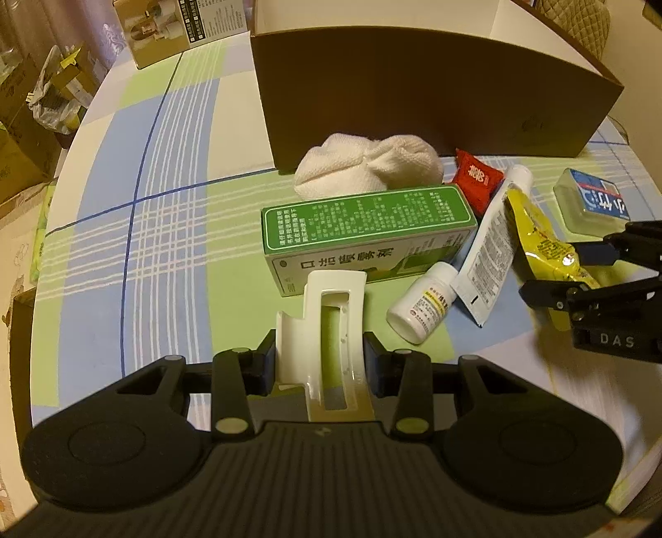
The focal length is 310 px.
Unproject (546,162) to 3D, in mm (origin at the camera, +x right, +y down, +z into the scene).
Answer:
(233, -106, 249)

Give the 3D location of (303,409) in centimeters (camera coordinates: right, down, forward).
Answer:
(-1.2, 8.5, 16.4)

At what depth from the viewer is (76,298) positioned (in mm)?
196

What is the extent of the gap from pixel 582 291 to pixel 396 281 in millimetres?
120

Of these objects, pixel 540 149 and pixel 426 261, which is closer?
pixel 426 261

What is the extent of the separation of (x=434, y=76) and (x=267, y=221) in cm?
14.4

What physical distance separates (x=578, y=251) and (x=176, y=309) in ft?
0.96

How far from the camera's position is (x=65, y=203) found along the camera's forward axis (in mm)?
240

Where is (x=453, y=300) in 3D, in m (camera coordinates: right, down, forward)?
(0.077, 0.022, 0.171)

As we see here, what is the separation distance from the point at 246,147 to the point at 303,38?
0.13 meters

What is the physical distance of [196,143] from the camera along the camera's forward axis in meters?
0.26

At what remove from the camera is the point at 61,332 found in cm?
18.2

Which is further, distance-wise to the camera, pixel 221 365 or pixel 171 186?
pixel 171 186

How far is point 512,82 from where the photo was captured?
16.9 cm

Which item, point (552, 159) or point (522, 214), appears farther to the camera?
point (552, 159)

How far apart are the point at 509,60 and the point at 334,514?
0.25 m

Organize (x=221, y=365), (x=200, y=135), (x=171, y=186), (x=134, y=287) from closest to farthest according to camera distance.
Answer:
(x=221, y=365) < (x=134, y=287) < (x=171, y=186) < (x=200, y=135)

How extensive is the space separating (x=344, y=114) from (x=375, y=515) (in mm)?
211

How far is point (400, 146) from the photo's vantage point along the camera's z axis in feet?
0.51

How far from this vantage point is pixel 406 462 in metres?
0.05

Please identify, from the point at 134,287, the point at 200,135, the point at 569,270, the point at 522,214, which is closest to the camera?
the point at 569,270

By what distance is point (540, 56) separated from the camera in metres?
0.14

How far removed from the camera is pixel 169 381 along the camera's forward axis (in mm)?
75
